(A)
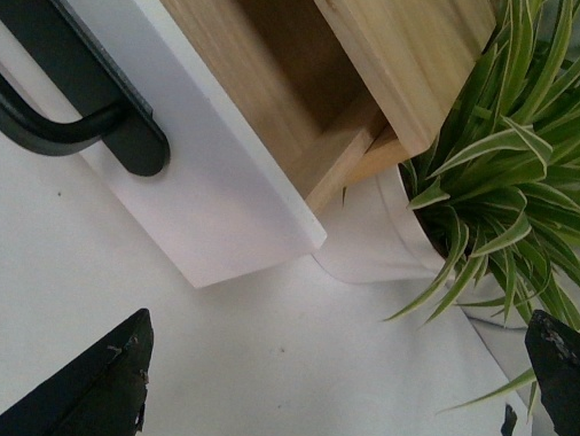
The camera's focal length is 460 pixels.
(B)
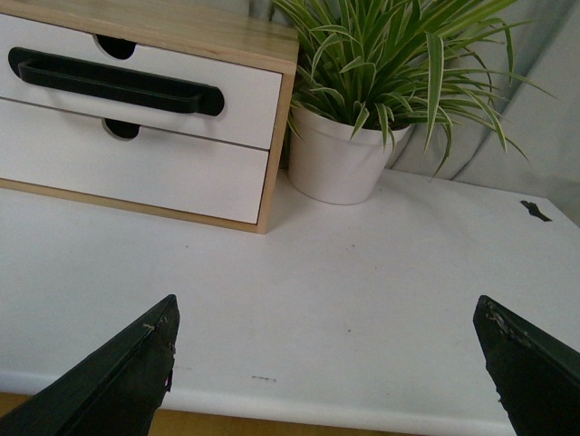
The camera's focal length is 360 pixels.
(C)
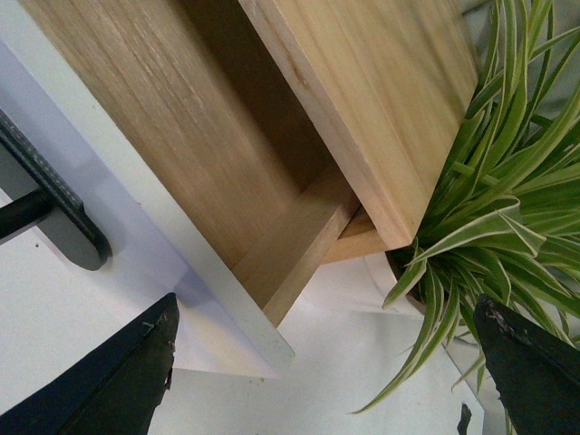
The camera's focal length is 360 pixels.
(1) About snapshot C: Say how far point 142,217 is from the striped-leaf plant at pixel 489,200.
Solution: 22.5 cm
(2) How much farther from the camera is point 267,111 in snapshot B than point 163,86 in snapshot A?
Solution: 21.5 cm
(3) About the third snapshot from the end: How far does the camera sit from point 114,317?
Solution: 29.5 cm
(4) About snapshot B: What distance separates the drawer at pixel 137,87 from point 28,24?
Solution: 10.7 cm
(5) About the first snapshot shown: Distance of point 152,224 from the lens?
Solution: 19.5 cm
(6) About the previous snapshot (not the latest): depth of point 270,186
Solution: 41.6 cm
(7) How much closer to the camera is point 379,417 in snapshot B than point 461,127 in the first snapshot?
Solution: 4.7 cm
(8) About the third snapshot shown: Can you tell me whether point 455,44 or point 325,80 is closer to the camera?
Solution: point 325,80
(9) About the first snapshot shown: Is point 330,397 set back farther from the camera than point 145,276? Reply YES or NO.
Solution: YES
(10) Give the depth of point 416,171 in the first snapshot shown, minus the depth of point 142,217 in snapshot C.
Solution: 27.5 cm
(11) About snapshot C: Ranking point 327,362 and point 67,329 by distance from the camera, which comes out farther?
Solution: point 327,362
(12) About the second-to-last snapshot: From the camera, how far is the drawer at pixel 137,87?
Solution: 33.5 cm
